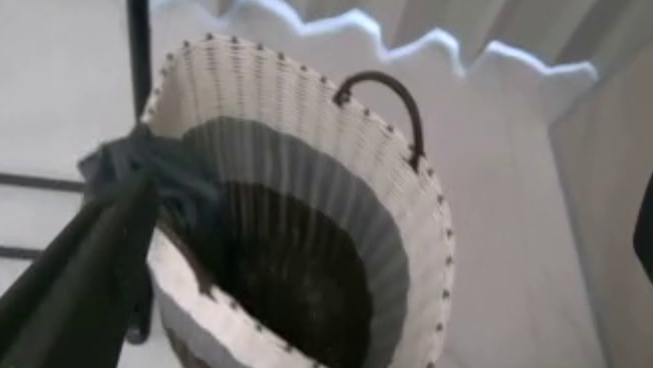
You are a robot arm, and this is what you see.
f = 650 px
depth order the spot at pixel (x=28, y=21) vs the spot at pixel (x=398, y=349) - farther: The spot at pixel (x=28, y=21)
distance camera to the spot at pixel (x=382, y=357): 0.868 m
estimated depth of the spot at pixel (x=296, y=105): 0.906 m
